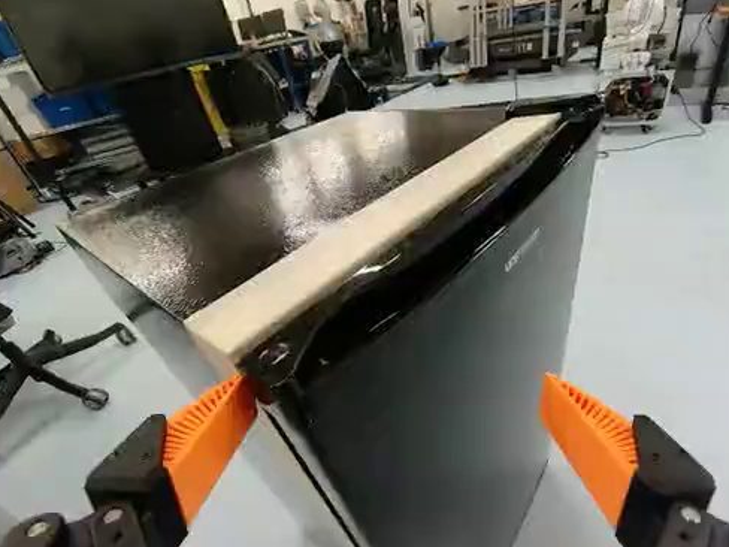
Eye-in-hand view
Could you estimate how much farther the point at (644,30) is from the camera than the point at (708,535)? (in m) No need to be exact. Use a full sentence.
The depth offset of the point at (644,30) relative to the point at (708,535) is 2.3 metres.

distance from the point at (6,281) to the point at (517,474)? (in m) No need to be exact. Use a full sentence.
The Euclidean distance from the point at (6,281) to the point at (517,474) measures 3.4 metres.

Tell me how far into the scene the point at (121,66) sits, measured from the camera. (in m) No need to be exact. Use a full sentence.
From the viewpoint of this photo, the point at (121,66) is 2.7 metres away.

